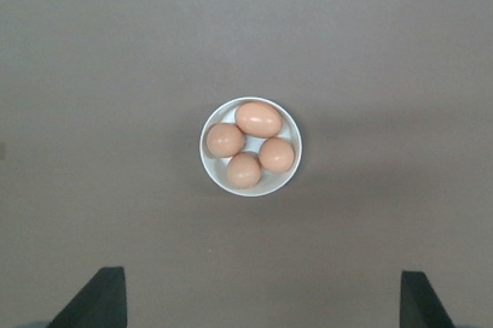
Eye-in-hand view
Q: On which side, left or right, of the fingers is the egg at 256,118?
A: Confirmed: left.
Q: pointing line of jaws within 2 inches of the bowl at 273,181
Return a boolean.
A: False
